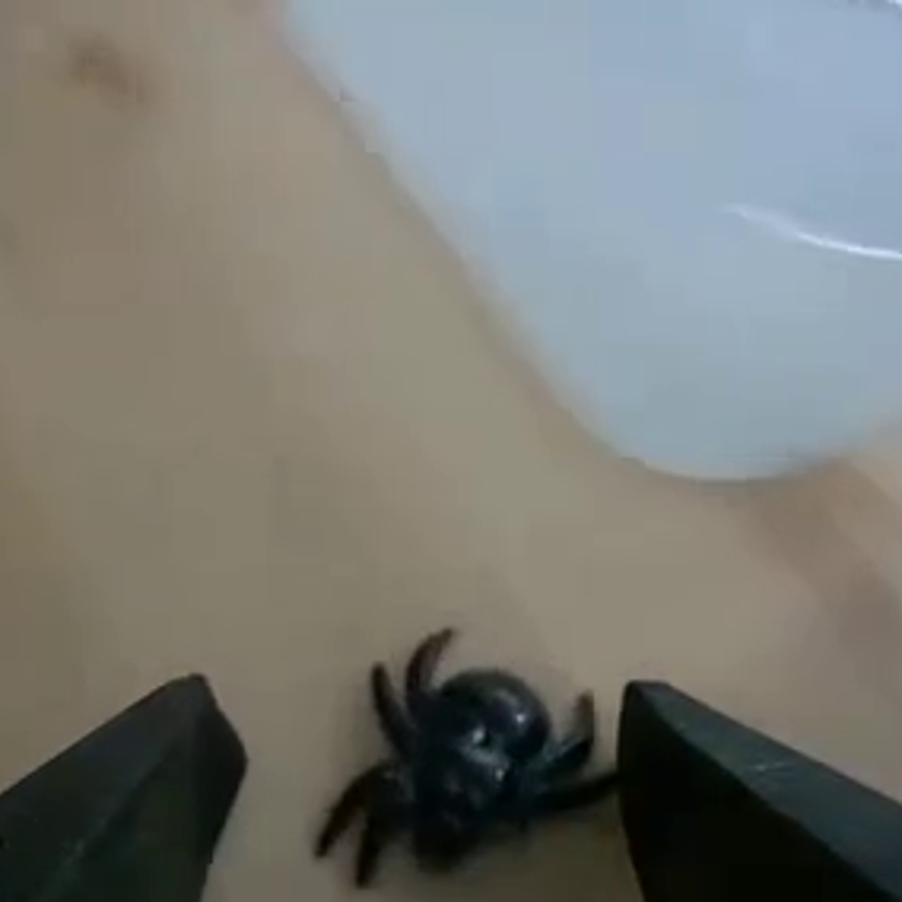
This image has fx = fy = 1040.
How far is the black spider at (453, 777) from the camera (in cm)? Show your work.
Actual size ≈ 2.1 cm
Edge pixels: (402, 665), (485, 847)
Size in pixels = sqrt((485 - 402)^2 + (847 - 665)^2) = 200 px
Distance = focal length * actual size / size in pixels = 1040 * 2.1 / 200 = 10.9 cm
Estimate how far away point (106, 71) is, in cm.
16.0
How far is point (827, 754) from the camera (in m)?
0.111
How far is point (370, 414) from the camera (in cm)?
13.0
